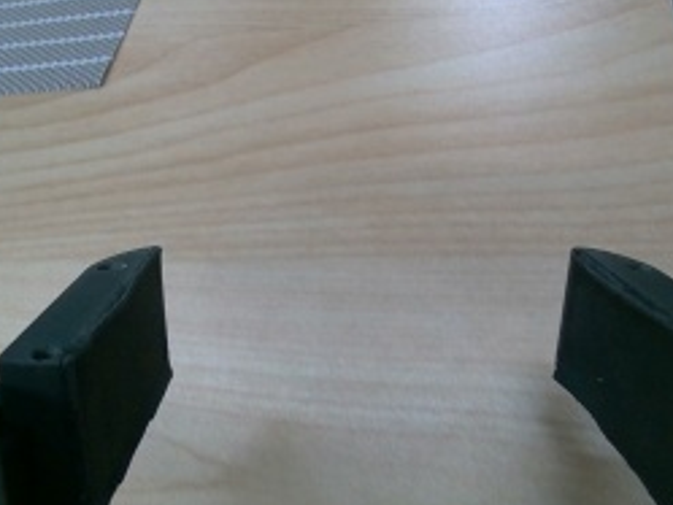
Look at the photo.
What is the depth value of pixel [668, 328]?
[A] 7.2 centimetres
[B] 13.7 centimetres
[A]
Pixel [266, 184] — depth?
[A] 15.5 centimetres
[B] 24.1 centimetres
[A]
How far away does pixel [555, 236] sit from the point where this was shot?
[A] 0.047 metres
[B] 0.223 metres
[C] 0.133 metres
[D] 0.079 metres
[C]
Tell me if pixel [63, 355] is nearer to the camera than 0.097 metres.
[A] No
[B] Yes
[B]
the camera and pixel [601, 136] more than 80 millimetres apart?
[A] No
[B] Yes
[B]
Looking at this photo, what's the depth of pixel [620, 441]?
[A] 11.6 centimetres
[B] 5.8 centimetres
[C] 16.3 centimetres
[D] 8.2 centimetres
[D]
